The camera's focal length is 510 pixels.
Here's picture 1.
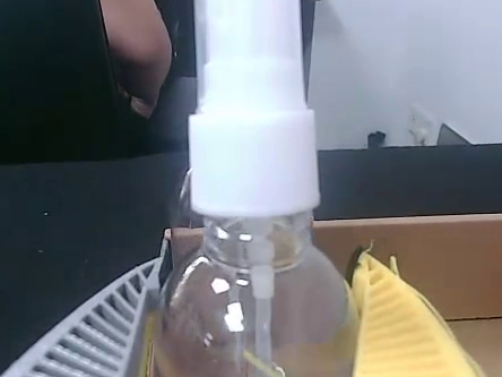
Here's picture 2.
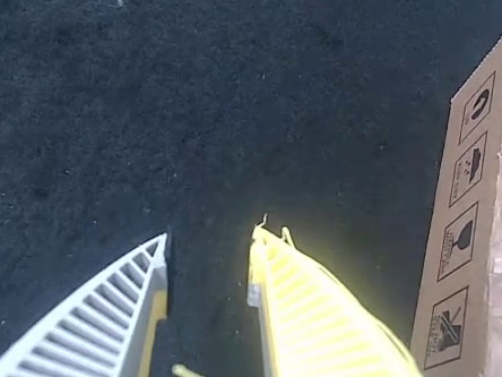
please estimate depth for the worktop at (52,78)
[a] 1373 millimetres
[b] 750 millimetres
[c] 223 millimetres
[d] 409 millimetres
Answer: c
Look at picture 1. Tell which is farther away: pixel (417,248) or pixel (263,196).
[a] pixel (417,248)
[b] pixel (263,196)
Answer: a
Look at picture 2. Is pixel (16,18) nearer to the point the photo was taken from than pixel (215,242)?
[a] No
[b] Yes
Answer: a
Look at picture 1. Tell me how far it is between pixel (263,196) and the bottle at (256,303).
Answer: 22 millimetres
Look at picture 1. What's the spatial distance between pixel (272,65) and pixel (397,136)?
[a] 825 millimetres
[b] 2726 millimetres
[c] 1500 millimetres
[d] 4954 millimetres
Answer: c
